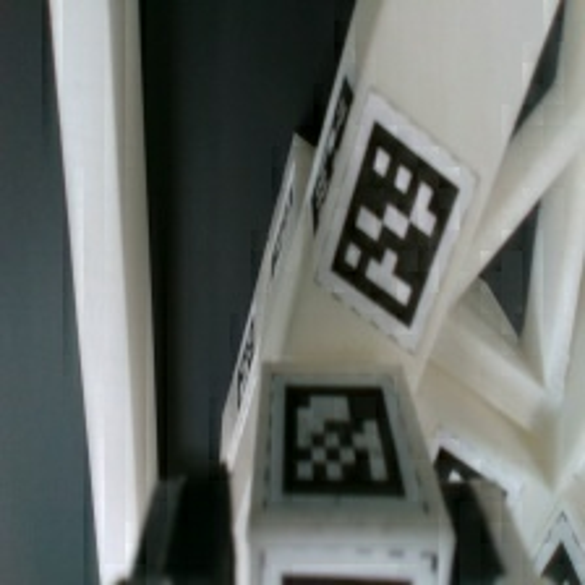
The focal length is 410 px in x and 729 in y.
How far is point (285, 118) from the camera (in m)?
0.181
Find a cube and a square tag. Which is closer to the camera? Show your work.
Cube: pixel (346, 489), depth ≈ 6.1 cm
Square tag: pixel (403, 199), depth ≈ 8.3 cm
Depths: 6.1 < 8.3
Closer: cube
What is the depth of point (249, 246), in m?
0.194
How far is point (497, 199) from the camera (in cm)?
9.3
